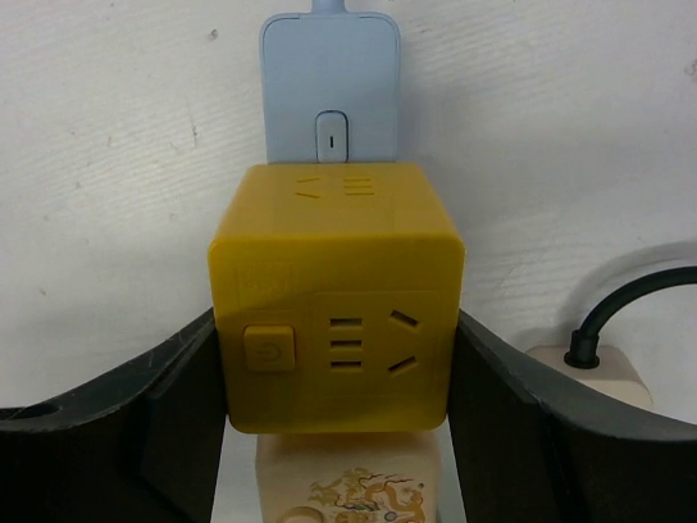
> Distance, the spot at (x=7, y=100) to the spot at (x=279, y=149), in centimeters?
approx 15.9 cm
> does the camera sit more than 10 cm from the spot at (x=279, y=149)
yes
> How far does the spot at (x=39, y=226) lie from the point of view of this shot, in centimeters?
Its depth is about 25.1 cm.
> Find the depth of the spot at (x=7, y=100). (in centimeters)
Maybe 23.5 cm.
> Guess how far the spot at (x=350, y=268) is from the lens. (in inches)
Close to 4.6 in.
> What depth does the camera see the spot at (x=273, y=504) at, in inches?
Looks like 6.0 in.
